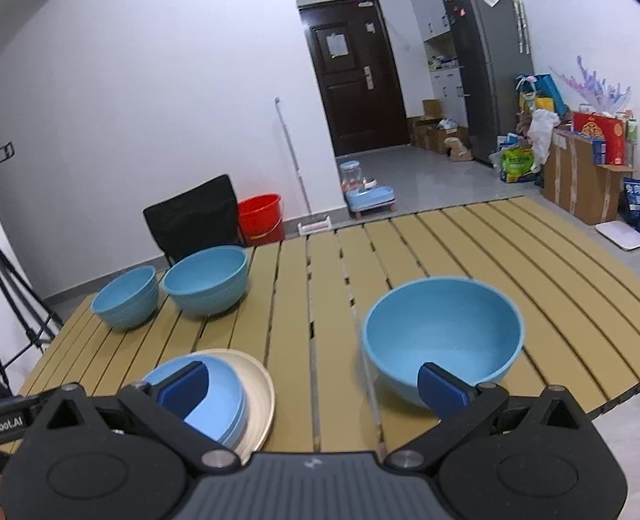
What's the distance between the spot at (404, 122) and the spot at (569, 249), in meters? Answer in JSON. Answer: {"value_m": 3.846}
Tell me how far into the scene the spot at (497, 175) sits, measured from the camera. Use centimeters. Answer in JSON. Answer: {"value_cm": 225.3}
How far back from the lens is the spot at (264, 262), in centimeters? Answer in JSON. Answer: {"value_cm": 61.0}
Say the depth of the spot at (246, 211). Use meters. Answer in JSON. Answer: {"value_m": 1.896}
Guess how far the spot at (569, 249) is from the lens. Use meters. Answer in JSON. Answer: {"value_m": 0.414}
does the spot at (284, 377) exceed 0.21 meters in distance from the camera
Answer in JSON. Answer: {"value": true}
